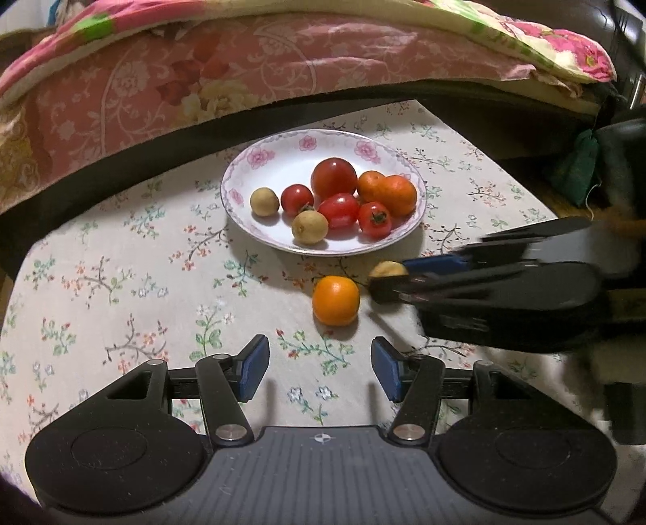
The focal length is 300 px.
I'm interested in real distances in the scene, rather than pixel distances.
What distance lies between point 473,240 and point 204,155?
306mm

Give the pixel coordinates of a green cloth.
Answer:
(573,170)

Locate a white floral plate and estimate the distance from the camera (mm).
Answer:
[283, 166], 303 mm

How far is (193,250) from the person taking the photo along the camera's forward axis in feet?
0.799

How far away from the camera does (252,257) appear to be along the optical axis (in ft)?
0.797

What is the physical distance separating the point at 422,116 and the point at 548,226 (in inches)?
12.30

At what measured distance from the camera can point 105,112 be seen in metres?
0.221

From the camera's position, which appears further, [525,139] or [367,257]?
[525,139]

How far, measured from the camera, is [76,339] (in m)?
0.178

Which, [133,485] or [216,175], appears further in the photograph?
[216,175]

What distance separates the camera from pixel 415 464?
0.155 feet

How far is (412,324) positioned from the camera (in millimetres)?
214

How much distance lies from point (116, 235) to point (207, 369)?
237 mm

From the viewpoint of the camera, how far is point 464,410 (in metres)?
0.174

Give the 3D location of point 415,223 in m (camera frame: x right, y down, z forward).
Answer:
(0.072, -0.039, 0.226)

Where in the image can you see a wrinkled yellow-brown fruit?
(386,269)

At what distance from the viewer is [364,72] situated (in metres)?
0.321

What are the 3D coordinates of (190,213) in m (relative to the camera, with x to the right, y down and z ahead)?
(-0.129, -0.060, 0.272)

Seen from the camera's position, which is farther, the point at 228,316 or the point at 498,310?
the point at 228,316

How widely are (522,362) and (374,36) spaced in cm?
40.0
